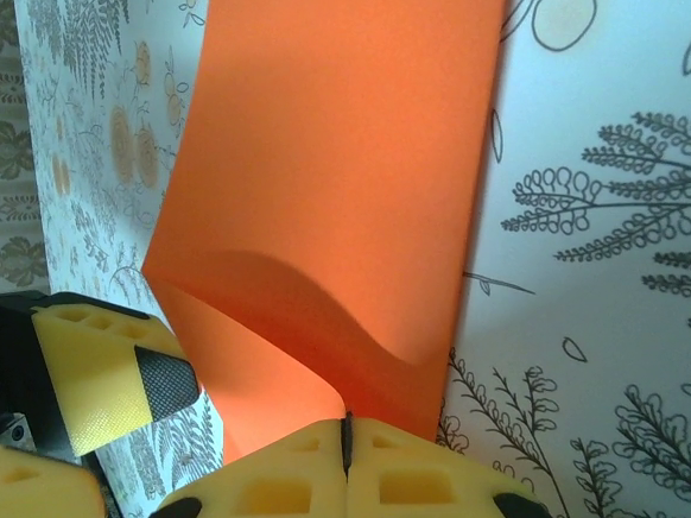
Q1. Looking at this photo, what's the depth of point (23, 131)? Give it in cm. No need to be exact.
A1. approx. 55 centimeters

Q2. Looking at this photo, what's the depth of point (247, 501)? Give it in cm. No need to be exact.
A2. approx. 7 centimeters

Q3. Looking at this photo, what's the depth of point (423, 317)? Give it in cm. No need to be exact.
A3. approx. 9 centimeters

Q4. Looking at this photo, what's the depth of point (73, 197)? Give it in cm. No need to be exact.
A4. approx. 36 centimeters

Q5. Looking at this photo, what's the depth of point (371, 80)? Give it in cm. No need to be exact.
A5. approx. 9 centimeters

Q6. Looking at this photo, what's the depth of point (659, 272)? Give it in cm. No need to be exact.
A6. approx. 6 centimeters

